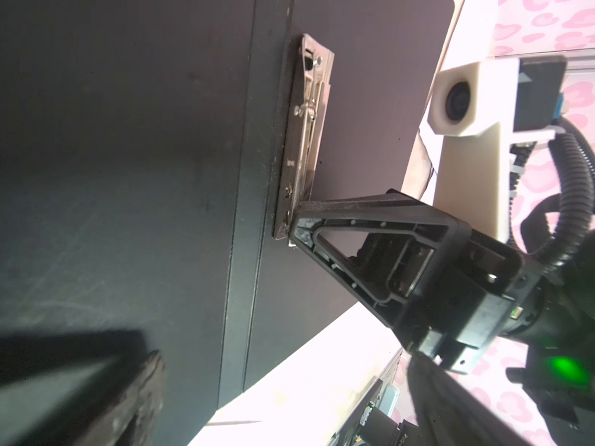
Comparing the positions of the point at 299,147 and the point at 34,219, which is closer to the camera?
the point at 34,219

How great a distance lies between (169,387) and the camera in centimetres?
11.9

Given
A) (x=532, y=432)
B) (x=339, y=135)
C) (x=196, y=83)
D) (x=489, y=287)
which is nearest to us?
(x=196, y=83)

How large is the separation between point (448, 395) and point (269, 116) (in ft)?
0.386

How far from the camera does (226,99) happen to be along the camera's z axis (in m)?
0.097

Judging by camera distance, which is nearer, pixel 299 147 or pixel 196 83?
pixel 196 83

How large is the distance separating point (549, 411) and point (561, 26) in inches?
26.54

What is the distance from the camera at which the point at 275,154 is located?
0.129 m

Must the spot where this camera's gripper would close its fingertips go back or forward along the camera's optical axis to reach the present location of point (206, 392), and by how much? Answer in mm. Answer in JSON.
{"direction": "forward", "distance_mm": 48}

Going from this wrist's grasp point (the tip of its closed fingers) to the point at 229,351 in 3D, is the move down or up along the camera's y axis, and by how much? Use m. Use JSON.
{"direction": "down", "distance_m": 0.021}

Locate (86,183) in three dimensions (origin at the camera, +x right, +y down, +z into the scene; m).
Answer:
(-0.063, -0.011, 0.071)

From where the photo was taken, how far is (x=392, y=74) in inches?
7.88

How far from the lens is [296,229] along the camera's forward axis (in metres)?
0.133

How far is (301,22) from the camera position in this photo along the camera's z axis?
11.8 centimetres

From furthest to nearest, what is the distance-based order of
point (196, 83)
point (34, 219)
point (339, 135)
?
point (339, 135)
point (196, 83)
point (34, 219)

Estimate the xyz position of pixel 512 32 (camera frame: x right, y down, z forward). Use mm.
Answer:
(447, -373, 547)

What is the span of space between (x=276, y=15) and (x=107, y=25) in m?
0.067

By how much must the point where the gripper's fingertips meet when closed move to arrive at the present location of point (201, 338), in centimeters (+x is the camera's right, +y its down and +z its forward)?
(-4.4, 0.5, 3.2)

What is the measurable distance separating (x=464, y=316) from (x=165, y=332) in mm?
136

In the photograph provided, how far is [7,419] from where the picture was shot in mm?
72

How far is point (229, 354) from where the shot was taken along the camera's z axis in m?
0.147

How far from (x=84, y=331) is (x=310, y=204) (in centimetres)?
11.1

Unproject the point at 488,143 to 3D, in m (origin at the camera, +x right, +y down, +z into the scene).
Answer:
(0.095, -0.037, 0.130)

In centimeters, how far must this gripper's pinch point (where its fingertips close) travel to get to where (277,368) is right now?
12.5

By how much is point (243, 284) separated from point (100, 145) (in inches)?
3.58

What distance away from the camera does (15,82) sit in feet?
0.181
